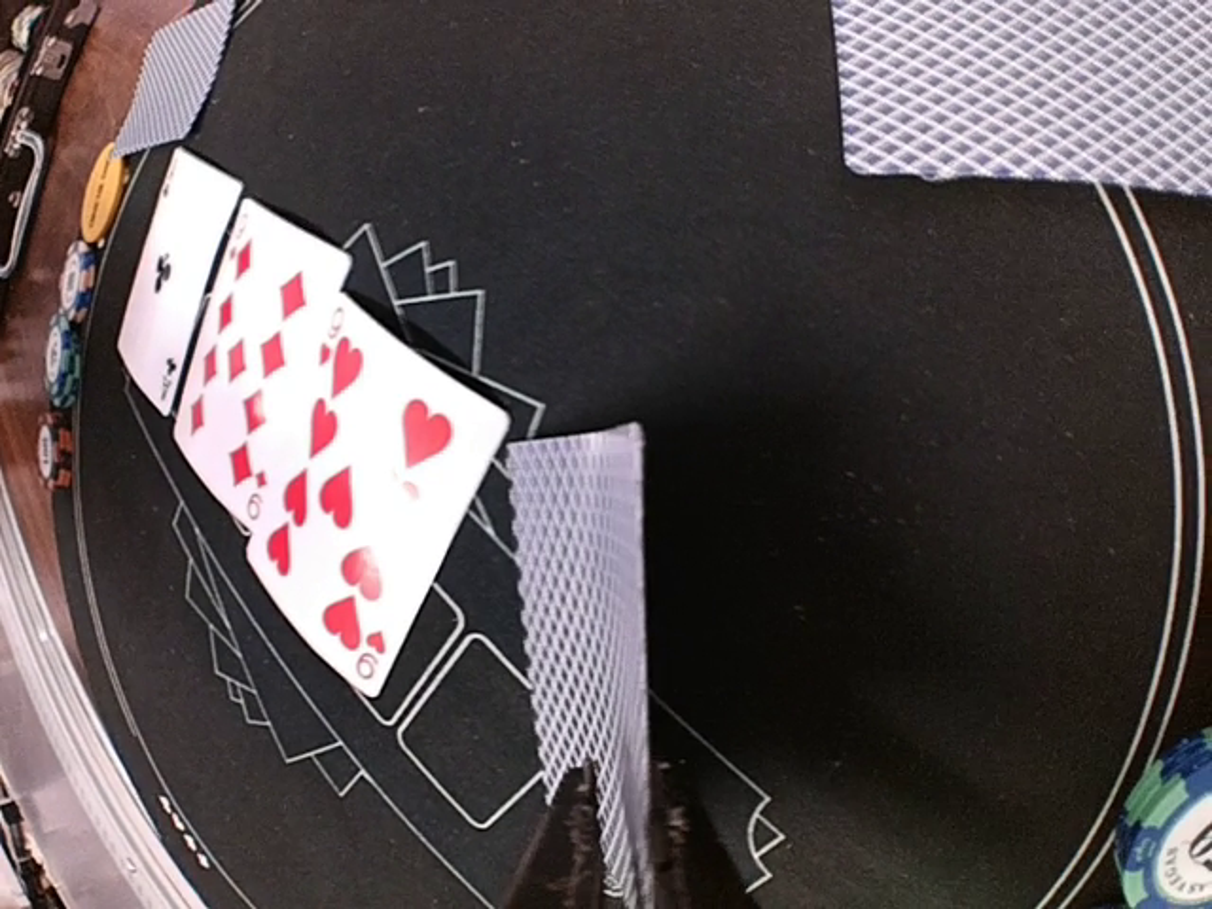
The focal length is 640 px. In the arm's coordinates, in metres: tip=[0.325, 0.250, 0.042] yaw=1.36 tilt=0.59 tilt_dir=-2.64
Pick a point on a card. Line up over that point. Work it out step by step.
Card: pixel (199, 197)
Where the gripper would land: (680, 733)
Error right in the picture ≈ -0.162 m
Error up in the picture ≈ 0.146 m
Picture right, in the arm's axes = (cos(yaw), sin(yaw)) = (cos(1.36), sin(1.36)) = (0.209, 0.978)
Picture up, in the arm's axes = (-sin(yaw), cos(yaw)) = (-0.978, 0.209)
Move = error right × picture right + error up × picture up = -0.162 × (0.209, 0.978) + 0.146 × (-0.978, 0.209) = (-0.177, -0.128) m
New position = tip + move = (0.325, 0.250) + (-0.177, -0.128) = (0.148, 0.122) m
Length of the move = √((-0.177)² + (-0.128)²) = 0.218 m
Lined up before moving (within 0.02 m)? 0.218 ≥ 0.02, so no
